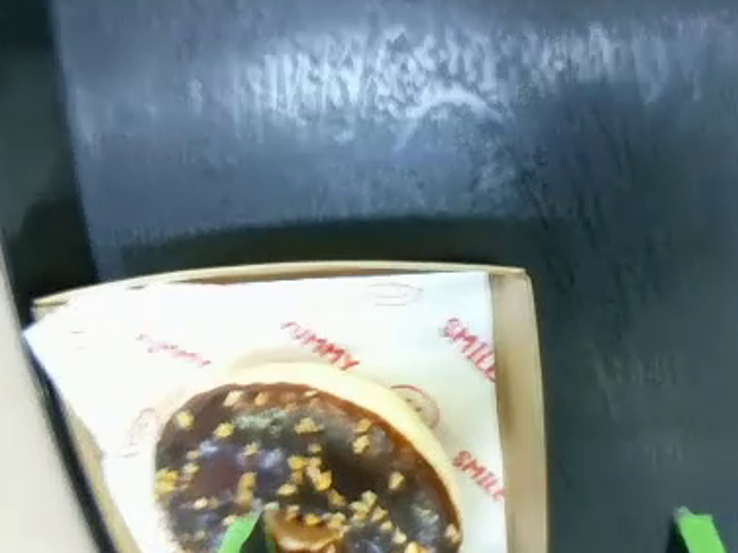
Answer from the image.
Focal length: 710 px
Prompt: Tell me the distance from the viewpoint to pixel column 116, row 183. Report lengths in centimeters. Leave out the unit.
Response: 20.2

Prompt: Estimate the distance that separates pixel column 538, row 512 and pixel column 501, row 383. Report lengths in centimeters. Leave out the unit.
Response: 4.3

Prompt: Please compare pixel column 538, row 512 and pixel column 126, row 550 and say which is nearer to the camera.
Response: pixel column 538, row 512

Prompt: please estimate depth for pixel column 532, row 122
Report lengths in centimeters. Leave out the unit.
Response: 17.4

Prompt: distance camera pixel column 252, row 346
Report lengths in centimeters. Leave out the unit.
Response: 18.3

Prompt: what's the real distance pixel column 532, row 122 to pixel column 250, row 367
Report lengths in centimeters. Leave out the unit.
Response: 9.7

